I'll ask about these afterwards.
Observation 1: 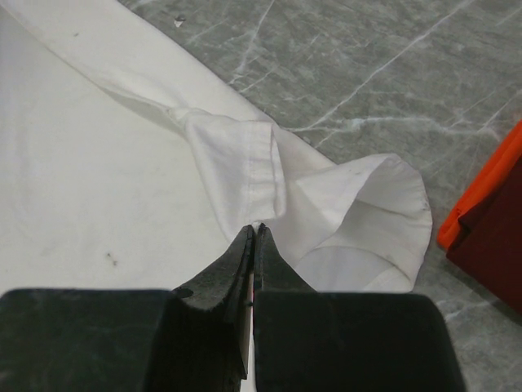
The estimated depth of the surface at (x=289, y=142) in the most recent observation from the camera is 338 mm.
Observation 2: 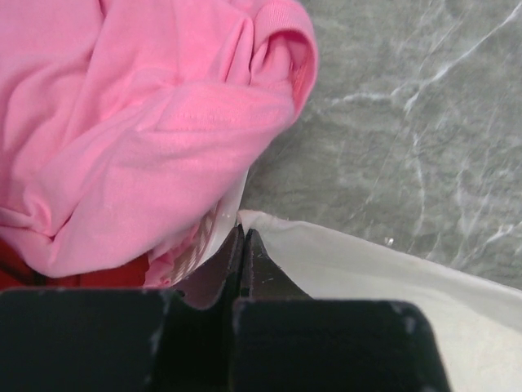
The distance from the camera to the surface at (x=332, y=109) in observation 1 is 347 mm.
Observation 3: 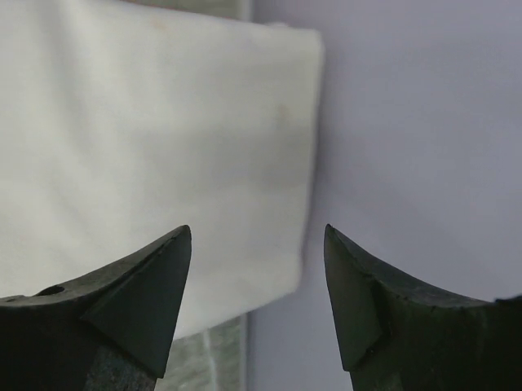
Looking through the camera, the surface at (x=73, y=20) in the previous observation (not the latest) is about 181 mm away.
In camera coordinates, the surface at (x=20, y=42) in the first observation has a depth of 373 mm.
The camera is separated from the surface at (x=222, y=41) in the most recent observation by 204 mm.
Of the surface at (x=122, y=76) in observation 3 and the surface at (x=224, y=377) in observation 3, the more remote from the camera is the surface at (x=224, y=377) in observation 3.
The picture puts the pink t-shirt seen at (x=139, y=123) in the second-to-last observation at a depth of 115 mm.
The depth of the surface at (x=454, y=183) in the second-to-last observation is 263 mm.
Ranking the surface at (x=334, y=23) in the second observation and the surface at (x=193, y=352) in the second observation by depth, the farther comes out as the surface at (x=334, y=23) in the second observation.
